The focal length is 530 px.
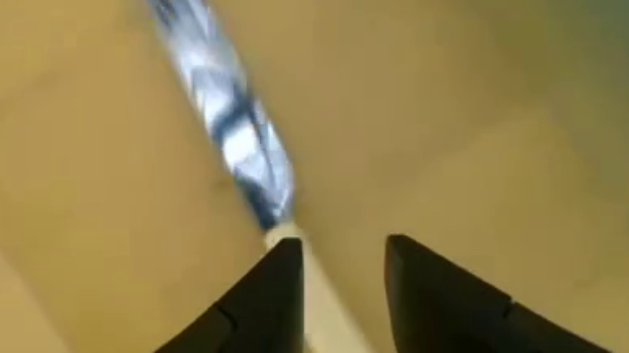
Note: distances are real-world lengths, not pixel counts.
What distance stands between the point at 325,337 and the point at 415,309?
74 millimetres

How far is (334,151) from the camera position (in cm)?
16.0

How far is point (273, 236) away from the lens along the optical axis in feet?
0.516

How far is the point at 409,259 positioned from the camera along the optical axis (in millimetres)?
94

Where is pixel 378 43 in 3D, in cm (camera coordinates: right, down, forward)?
(1.9, -4.0, 15.9)

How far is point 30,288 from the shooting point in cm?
15.5

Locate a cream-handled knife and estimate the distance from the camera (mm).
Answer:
[221, 123], 156 mm

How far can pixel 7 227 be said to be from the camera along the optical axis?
0.154 metres

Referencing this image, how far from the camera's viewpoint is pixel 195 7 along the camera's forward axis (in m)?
0.155

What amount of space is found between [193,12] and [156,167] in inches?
1.88

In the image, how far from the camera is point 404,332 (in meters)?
0.094

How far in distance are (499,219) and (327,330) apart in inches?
2.42

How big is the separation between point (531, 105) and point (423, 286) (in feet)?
0.332

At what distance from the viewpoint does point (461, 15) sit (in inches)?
6.32

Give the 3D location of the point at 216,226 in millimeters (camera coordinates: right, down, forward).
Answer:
(-30, 15, 158)
